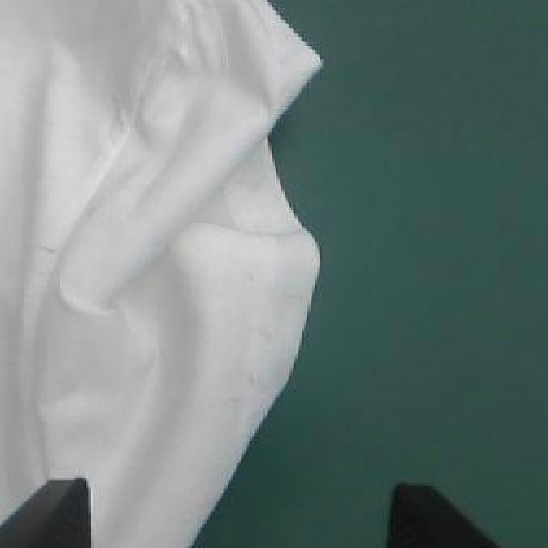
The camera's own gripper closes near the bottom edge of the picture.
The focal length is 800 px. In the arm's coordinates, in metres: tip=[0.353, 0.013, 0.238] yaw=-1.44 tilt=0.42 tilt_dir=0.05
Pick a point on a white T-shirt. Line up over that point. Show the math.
White T-shirt: pixel (13, 259)
Spot straight below the gripper: (217, 451)
Error right in the picture: about -0.072 m
Error up in the picture: about 0.064 m
Picture right, in the arm's axes = (cos(yaw), sin(yaw)) = (cos(-1.44), sin(-1.44)) = (0.130, -0.991)
Picture up, in the arm's axes = (-sin(yaw), cos(yaw)) = (0.991, 0.130)
Move = error right * picture right + error up * picture up = -0.072 * (0.130, -0.991) + 0.064 * (0.991, 0.130) = (0.054, 0.080) m
New position = tip + move = (0.353, 0.013) + (0.054, 0.080) = (0.407, 0.093) m
Distance to move = sqrt(0.054^2 + 0.080^2) = 0.097 m
Already lined up (within 0.02 m)? 0.097 >= 0.02, so no
